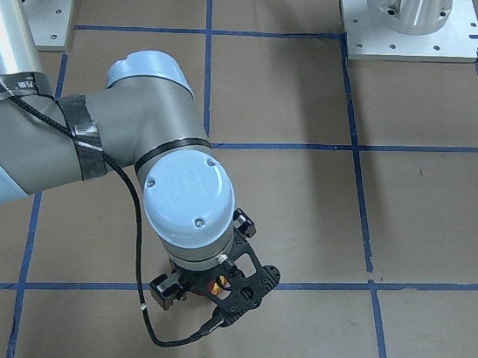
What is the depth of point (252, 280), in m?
0.65
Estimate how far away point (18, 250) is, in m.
0.87
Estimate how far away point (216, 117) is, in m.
1.00
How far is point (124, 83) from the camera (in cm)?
56.9
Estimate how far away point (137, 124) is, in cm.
55.0
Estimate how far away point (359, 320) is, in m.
0.84
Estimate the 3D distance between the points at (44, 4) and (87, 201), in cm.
41.3
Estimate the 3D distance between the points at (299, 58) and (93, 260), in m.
0.50
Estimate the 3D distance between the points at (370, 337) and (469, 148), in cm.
37.1
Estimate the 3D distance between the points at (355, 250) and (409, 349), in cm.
15.9
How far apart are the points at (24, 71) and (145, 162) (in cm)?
13.2
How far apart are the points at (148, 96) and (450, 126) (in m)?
0.62
